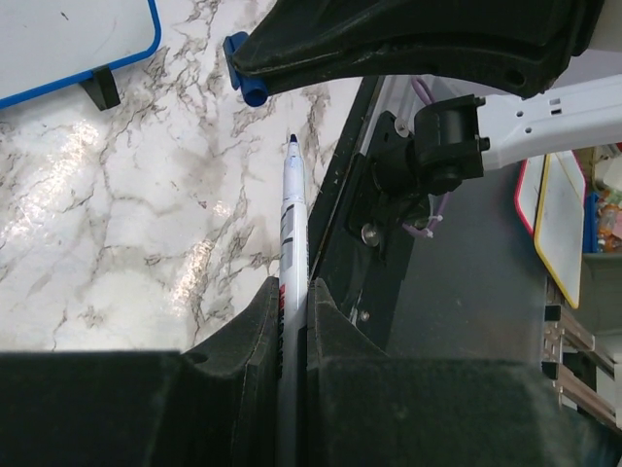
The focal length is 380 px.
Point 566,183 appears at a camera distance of 33.1 inches.
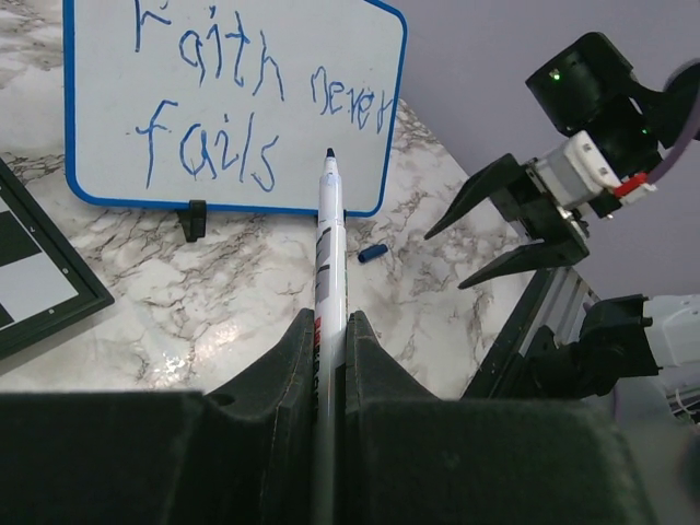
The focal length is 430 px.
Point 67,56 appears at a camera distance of 10.9 inches.
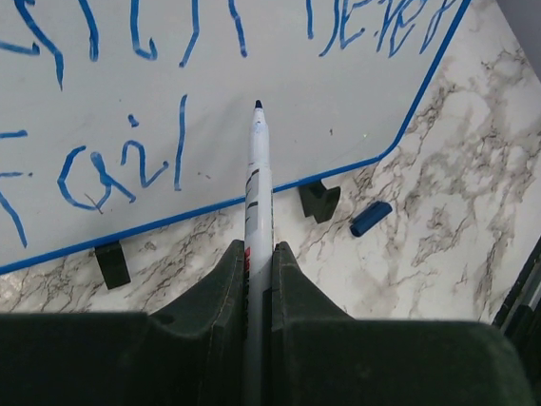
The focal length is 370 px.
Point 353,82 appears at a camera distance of 8.2 inches.
